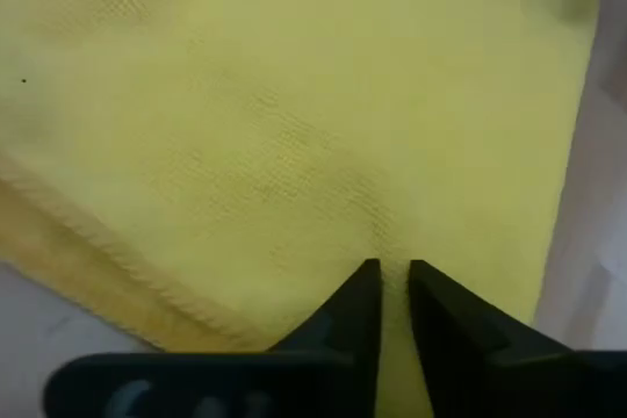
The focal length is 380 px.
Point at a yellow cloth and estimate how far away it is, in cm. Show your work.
Position in the image: (264, 141)
Edges: (41, 208), (555, 208)
Span in pixels = 555 - 41 = 514 px
Physical span ≈ 15.2 cm
Distance from the camera = focal length * physical span / span in pixels = 380 * 15.2 / 514 = 11.2 cm
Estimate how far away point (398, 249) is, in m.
0.111
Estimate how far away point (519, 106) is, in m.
0.147
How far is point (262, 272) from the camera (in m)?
0.099
